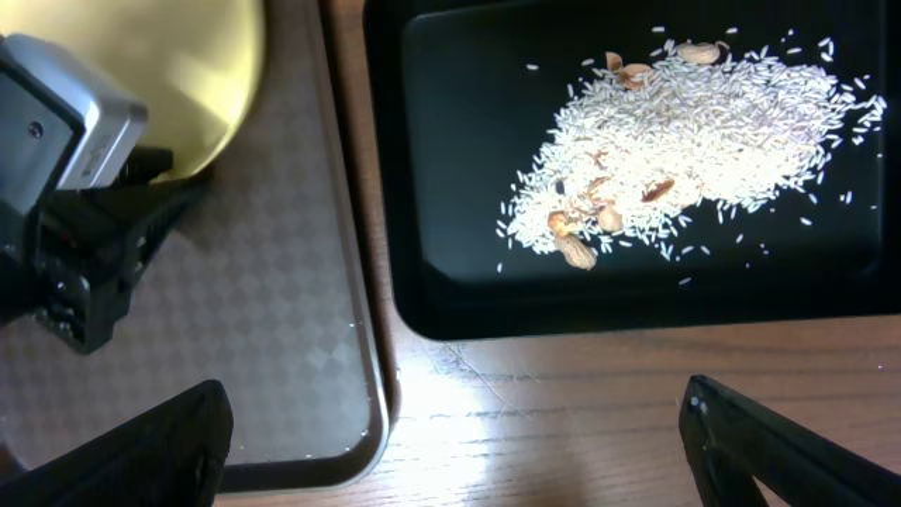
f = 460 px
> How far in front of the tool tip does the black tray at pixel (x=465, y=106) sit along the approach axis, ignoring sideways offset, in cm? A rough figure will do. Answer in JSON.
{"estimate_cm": 20}
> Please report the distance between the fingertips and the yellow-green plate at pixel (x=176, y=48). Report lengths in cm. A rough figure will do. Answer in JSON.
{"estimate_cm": 28}
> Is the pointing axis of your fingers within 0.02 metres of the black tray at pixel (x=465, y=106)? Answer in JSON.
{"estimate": false}
